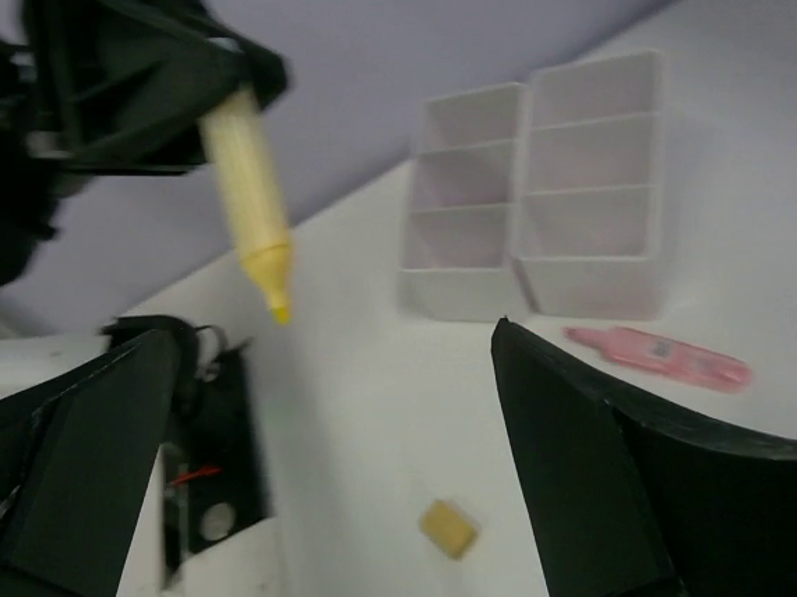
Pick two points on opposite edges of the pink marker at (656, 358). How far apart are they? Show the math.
Real span ≈ 2.4 cm
Opposite edges: (653, 372), (662, 338)
Apparent span = √((662 - 653)² + (372 - 338)²) = 35 px
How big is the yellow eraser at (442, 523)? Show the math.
Real span ≈ 3.4 cm
Opposite edges: (428, 509), (467, 547)
Apparent span = √((467 - 428)² + (547 - 509)²) = 54 px
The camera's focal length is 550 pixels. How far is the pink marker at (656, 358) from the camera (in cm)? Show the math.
Distance from the camera = focal length · real span / apparent span = 550 · 2.4 / 35 = 37.7 cm
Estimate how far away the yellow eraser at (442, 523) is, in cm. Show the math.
Distance from the camera = focal length · real span / apparent span = 550 · 3.4 / 54 = 34.6 cm
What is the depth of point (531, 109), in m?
0.44
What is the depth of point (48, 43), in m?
0.22
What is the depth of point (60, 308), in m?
0.73
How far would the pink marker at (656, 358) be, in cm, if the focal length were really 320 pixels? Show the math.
Distance from the camera = focal length · real span / apparent span = 320 · 2.4 / 35 = 21.9 cm
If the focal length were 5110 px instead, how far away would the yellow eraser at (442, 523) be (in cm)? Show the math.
Distance from the camera = focal length · real span / apparent span = 5110 · 3.4 / 54 = 321.7 cm
